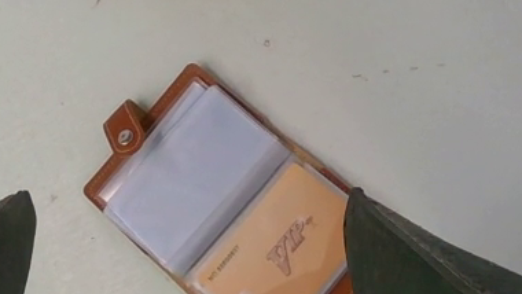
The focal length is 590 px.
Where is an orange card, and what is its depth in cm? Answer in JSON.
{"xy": [267, 274], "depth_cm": 32.1}
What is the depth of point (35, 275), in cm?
36.0
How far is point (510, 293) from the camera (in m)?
0.086
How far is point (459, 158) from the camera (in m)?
0.321
